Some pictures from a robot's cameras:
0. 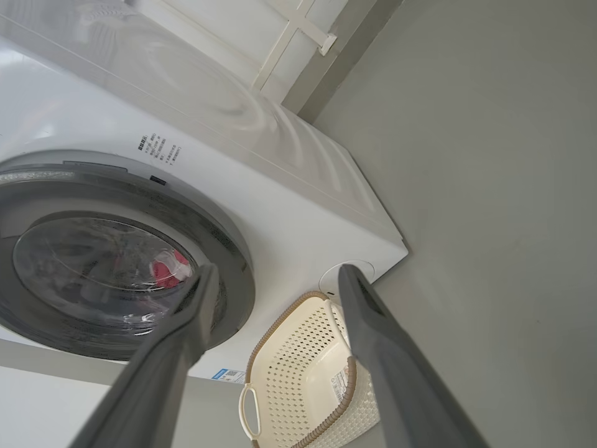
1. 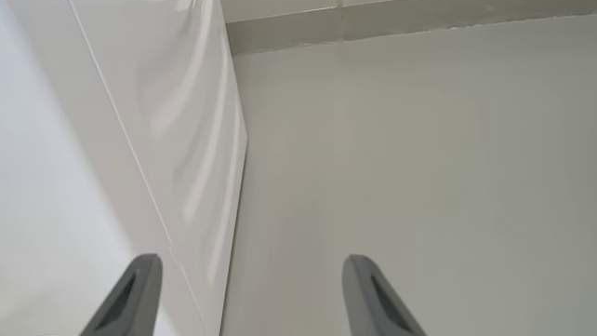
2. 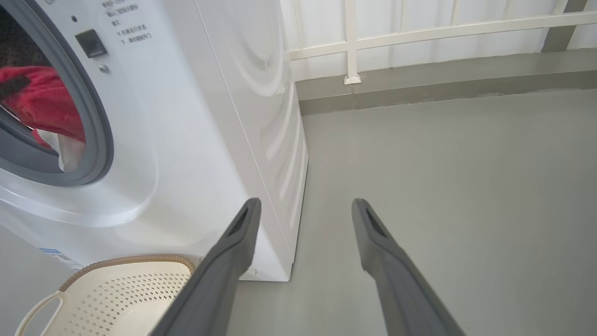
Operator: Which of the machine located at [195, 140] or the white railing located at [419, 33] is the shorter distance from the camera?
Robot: The machine.
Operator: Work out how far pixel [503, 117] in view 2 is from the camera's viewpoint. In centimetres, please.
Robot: 71 centimeters.
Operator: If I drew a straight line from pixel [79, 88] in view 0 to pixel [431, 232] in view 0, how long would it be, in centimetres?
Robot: 57 centimeters.
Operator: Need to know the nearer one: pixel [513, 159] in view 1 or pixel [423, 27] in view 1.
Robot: Pixel [513, 159] in view 1.
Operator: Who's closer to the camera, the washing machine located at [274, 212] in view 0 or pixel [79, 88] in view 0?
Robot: Pixel [79, 88] in view 0.
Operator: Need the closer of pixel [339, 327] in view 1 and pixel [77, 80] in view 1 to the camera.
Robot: Pixel [77, 80] in view 1.
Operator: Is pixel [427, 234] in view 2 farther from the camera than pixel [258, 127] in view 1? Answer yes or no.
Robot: No.
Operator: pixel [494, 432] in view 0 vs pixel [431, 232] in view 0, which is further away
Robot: Pixel [431, 232] in view 0.
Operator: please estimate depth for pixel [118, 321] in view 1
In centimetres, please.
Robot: 8 centimeters.
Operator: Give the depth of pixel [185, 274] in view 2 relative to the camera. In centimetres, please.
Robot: 40 centimeters.
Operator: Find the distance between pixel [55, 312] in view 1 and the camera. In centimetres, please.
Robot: 32 centimeters.
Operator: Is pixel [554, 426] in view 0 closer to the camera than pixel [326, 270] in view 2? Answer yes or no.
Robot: Yes.
